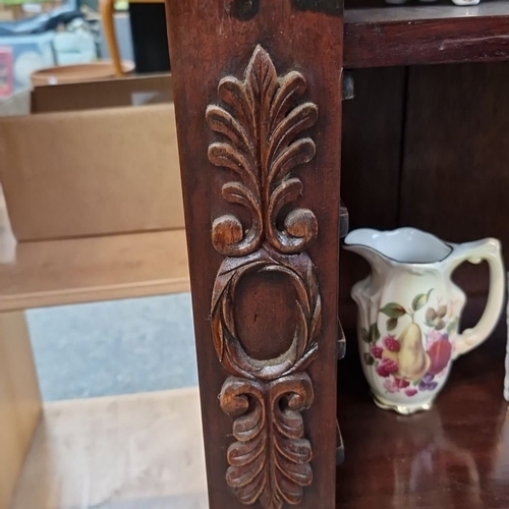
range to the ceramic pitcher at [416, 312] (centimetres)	91.5
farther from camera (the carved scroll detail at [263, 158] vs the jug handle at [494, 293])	jug handle
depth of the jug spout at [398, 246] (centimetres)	97.3
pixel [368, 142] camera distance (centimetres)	99.4
